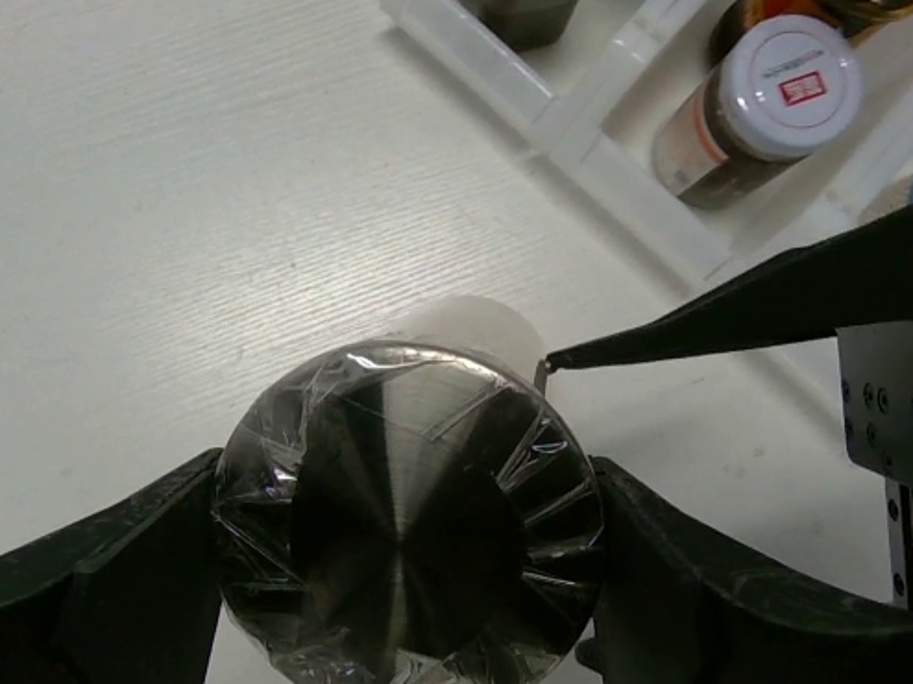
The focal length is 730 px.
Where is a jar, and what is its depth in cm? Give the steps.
Location: (784, 95)
Edges: (714, 72), (799, 157)
Span in pixels = sqrt((799 - 714)**2 + (157 - 72)**2) = 120 px
True span ~ 5.4 cm
Depth = focal length * true span / span in pixels = 730 * 5.4 / 120 = 32.9 cm
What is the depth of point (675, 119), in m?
0.378
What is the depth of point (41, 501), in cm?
37.9
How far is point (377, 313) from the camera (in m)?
0.396
